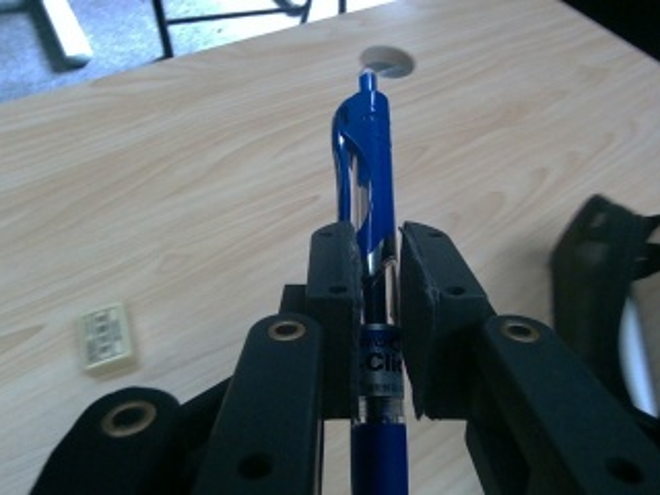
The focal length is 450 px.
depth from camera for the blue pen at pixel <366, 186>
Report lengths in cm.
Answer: Close to 12.3 cm.
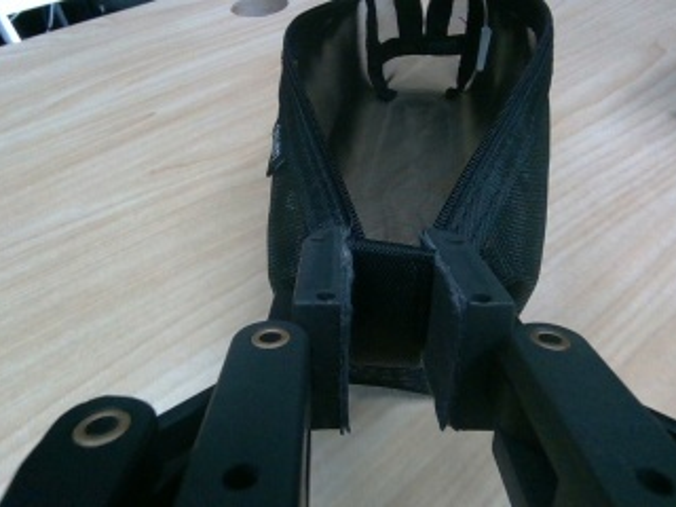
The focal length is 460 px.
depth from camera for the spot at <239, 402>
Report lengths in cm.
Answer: Close to 6.0 cm.
